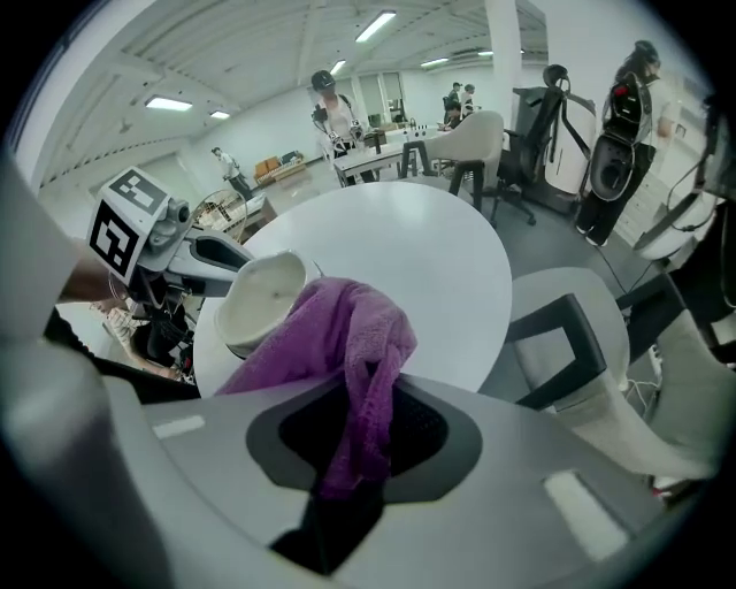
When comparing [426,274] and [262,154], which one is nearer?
[426,274]

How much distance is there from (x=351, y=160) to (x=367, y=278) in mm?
1496

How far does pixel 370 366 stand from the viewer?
0.252ft

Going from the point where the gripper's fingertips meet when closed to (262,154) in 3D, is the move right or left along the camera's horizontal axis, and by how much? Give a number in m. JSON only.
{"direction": "left", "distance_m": 2.949}

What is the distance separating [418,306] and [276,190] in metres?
4.75

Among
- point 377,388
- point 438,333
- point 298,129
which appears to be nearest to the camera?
point 377,388

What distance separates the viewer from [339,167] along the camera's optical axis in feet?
4.11

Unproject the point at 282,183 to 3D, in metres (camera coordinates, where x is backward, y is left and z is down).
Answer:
(-3.680, 2.096, -2.530)

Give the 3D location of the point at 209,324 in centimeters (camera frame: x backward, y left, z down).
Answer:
(-25.8, 29.6, 7.2)

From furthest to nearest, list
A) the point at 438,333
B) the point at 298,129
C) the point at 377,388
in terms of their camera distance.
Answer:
the point at 298,129
the point at 438,333
the point at 377,388

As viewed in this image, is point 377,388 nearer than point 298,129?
Yes

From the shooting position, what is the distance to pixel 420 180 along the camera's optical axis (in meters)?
0.88

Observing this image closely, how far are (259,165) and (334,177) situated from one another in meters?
2.75

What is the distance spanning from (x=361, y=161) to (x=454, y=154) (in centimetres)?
75.1

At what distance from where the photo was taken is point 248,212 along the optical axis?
1.19m

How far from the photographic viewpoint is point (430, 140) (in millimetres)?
748

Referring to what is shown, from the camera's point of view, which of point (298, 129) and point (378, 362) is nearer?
point (378, 362)

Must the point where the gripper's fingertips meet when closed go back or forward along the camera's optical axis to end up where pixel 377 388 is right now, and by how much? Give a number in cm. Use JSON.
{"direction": "back", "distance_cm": 3.3}

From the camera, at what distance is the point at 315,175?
11.826ft

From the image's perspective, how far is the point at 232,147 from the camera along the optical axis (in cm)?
326.2

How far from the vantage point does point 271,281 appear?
6.25 inches

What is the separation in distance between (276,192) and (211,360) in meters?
4.43

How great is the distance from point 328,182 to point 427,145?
9.524 ft

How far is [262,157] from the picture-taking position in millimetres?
3821

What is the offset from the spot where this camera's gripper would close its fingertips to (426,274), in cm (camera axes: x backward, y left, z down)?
(-10.7, -8.0, -6.8)

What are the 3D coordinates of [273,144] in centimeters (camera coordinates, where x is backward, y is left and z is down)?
(-370.5, 263.4, -395.9)

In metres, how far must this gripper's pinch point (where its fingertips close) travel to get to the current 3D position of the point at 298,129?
6.02
